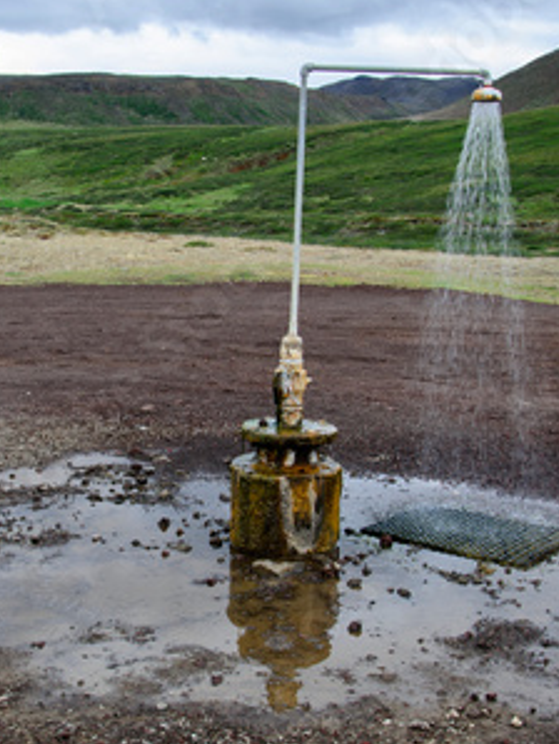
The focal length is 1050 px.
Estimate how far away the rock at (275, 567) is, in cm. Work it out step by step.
Endpoints: (251, 566), (298, 569)
True span ≈ 34.4 cm
Span in pixels = √((298 − 251)² + (569 − 566)²) = 47 px
Distance from the camera = focal length × true span ÷ span in pixels = 1050 × 34.4 ÷ 47 = 768.5 cm
